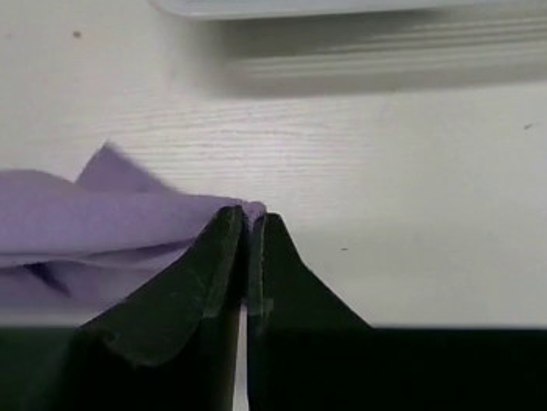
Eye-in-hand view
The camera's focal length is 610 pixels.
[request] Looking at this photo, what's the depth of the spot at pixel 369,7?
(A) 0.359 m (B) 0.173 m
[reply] (A) 0.359 m
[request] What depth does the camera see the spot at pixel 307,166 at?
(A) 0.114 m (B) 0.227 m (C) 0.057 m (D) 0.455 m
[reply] (D) 0.455 m
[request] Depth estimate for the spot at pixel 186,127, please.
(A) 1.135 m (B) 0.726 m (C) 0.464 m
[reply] (C) 0.464 m
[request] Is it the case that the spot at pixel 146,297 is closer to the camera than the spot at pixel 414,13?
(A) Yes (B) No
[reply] (A) Yes
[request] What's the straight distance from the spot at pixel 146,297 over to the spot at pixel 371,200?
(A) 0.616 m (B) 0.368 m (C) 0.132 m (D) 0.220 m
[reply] (B) 0.368 m
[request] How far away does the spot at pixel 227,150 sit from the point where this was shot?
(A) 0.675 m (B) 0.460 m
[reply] (B) 0.460 m
